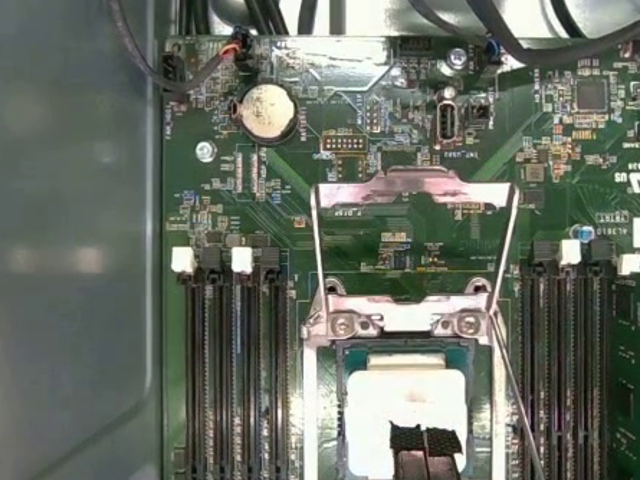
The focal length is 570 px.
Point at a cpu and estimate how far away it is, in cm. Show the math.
Position in the image: (416, 405)
Endpoints: (344, 418), (468, 411)
Size in the image = sqrt((468 - 344)^2 + (418 - 411)^2) = 124 px
Actual size ≈ 4.5 cm
Distance = focal length * actual size / size in the image = 570 * 4.5 / 124 = 20.7 cm
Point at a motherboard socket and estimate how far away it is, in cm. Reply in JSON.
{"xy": [324, 414], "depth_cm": 21.3}
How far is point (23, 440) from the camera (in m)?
0.13
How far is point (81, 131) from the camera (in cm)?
16.0
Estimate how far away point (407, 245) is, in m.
0.22
